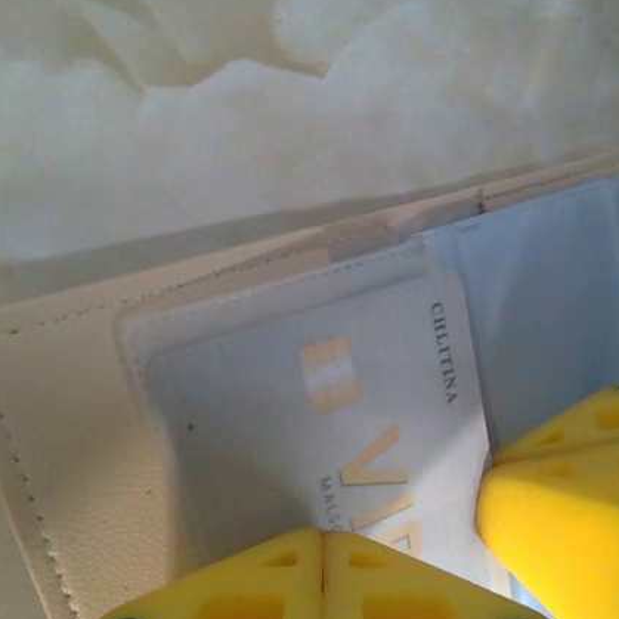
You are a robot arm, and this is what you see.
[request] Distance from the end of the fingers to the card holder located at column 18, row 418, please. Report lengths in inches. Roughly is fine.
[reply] 2 inches.
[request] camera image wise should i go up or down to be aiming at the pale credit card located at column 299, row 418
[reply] Up.
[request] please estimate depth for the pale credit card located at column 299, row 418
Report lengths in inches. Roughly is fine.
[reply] 4 inches.
